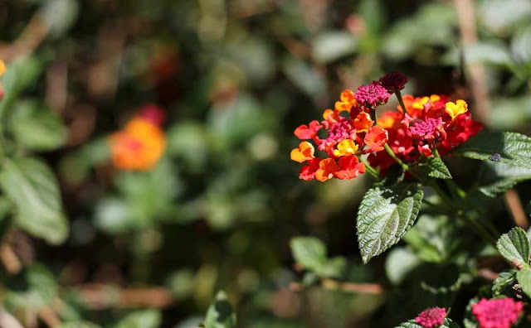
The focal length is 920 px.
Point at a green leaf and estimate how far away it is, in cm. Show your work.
Pixel: (386, 217)
Endpoints: (361, 253), (411, 185)
Size in the image = √((411 − 361)² + (253 − 185)²) = 84 px
Real size ≈ 2.3 cm
Depth = focal length × real size ÷ size in the image = 920 × 2.3 ÷ 84 = 25.2 cm
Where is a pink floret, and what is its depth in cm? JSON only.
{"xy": [372, 94], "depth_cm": 25.3}
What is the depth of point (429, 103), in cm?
26.4
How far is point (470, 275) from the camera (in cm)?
29.6
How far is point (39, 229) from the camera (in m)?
0.364
